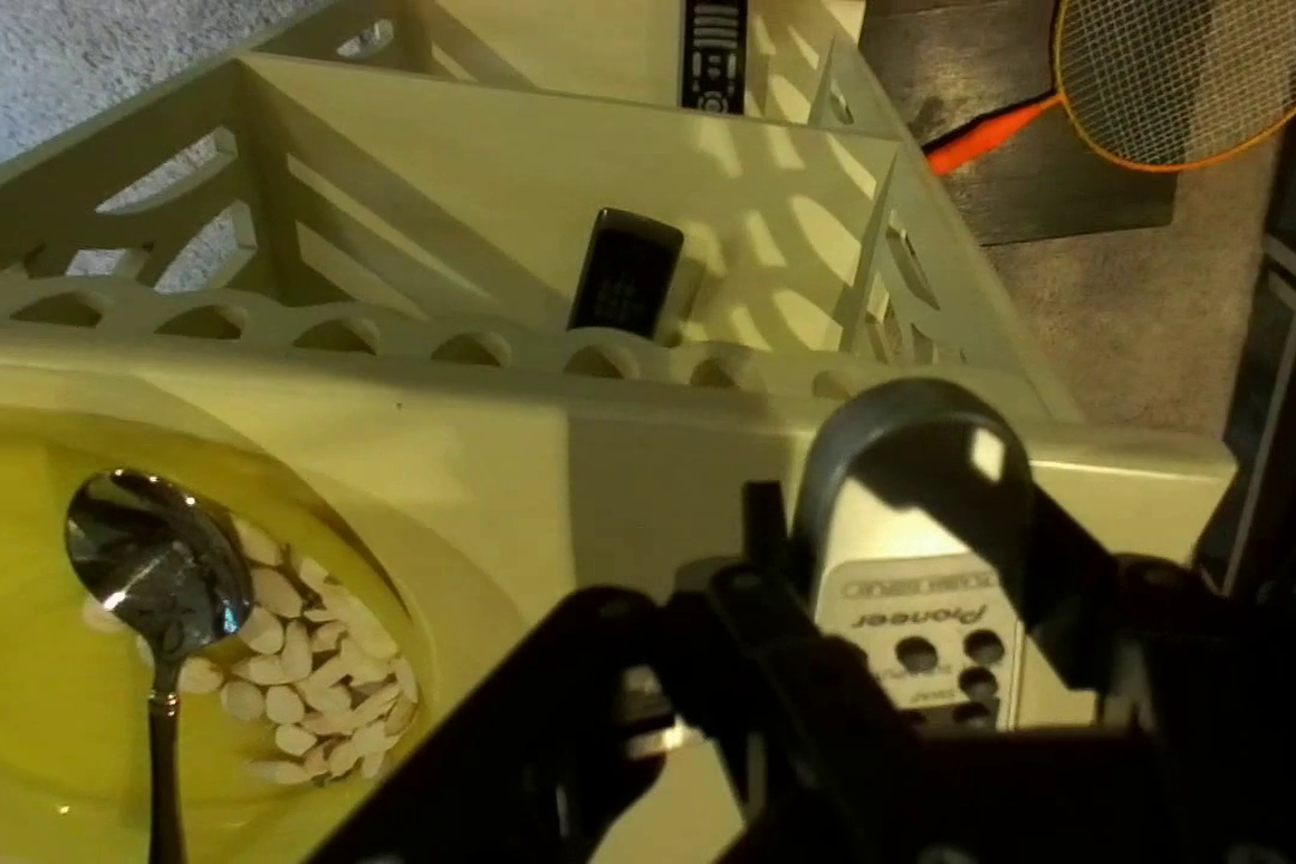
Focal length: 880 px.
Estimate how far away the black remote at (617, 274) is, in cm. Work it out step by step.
True size ≈ 5.3 cm
Edges: (583, 265), (667, 288)
Apparent size = √((667 - 583)² + (288 - 265)²) = 87 px
Depth = focal length × true size / apparent size = 880 × 5.3 / 87 = 53.6 cm
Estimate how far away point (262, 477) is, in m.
0.221
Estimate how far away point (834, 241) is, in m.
0.555
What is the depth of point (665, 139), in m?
0.513
